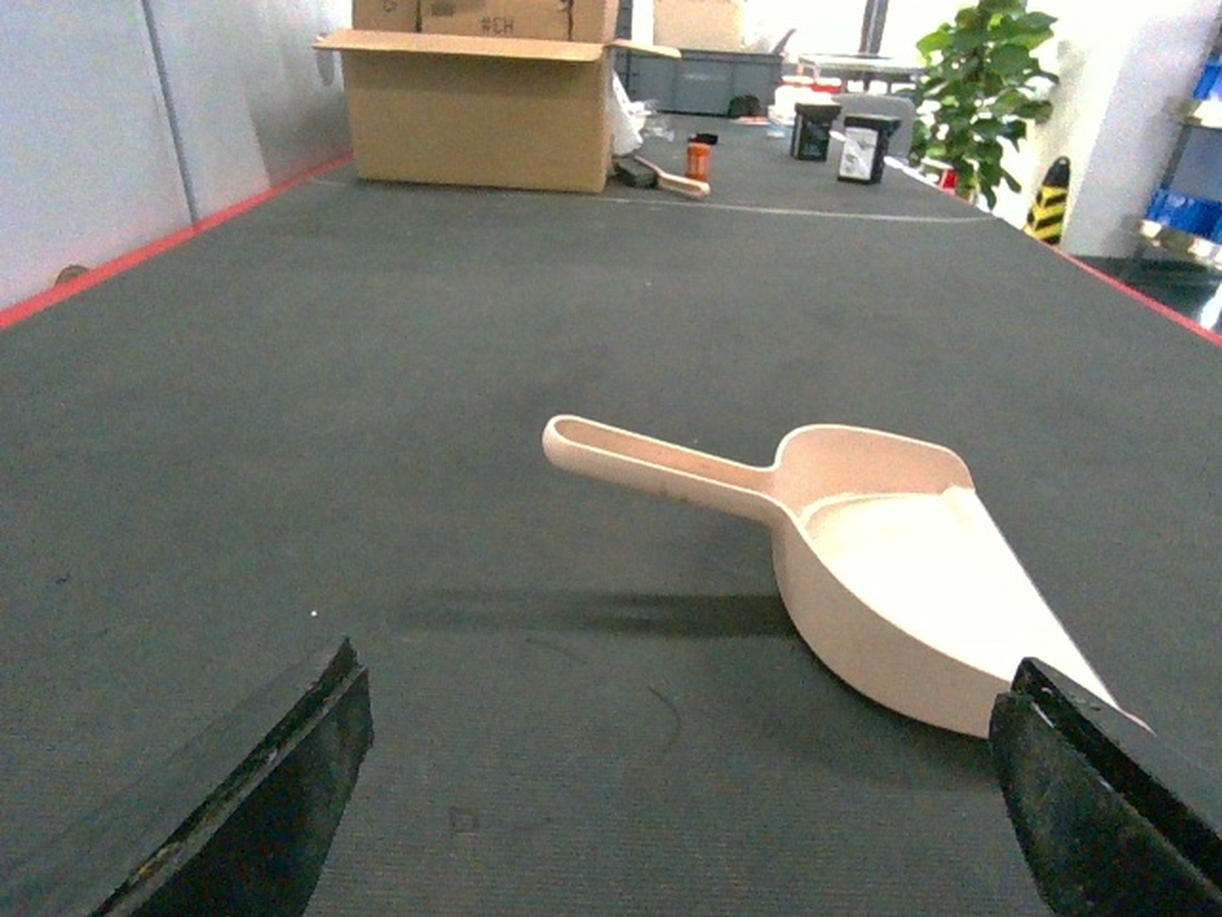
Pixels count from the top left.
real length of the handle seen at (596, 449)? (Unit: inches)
4.7
